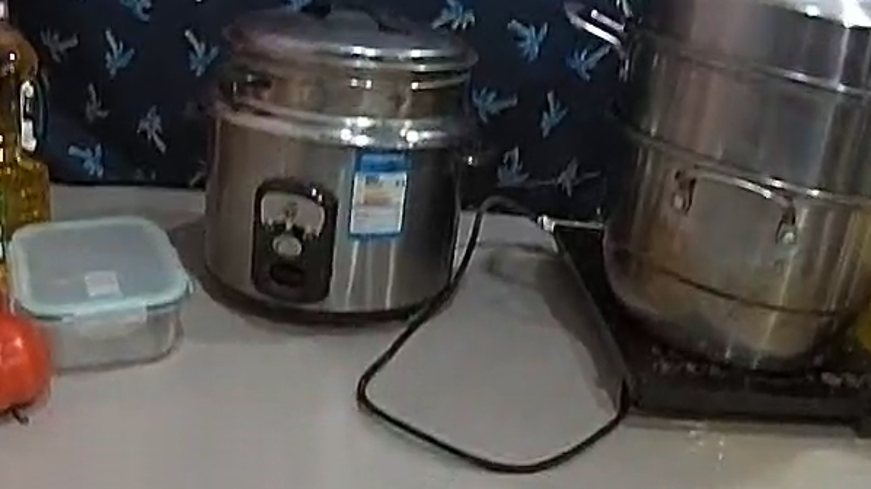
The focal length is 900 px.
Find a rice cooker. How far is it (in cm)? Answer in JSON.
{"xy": [345, 143], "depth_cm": 72.0}
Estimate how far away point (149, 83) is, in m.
1.01
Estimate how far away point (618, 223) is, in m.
0.78
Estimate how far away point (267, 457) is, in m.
0.63
